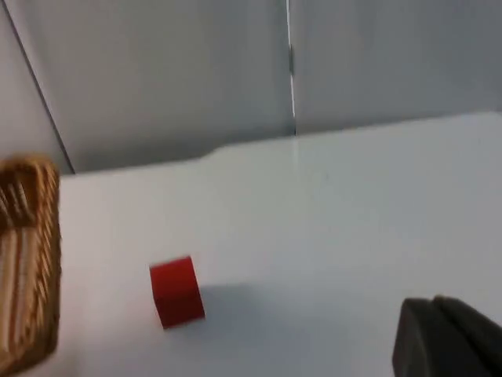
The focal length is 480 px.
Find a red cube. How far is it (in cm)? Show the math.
Position in the image: (176, 294)
Edges: (168, 262), (183, 322)
Apparent size = √((183 − 168)² + (322 − 262)²) = 62 px
Real size ≈ 6.9 cm
Distance = focal length × real size / apparent size = 480 × 6.9 / 62 = 53.4 cm
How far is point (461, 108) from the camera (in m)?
0.830
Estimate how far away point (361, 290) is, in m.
0.551
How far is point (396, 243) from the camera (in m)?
0.605
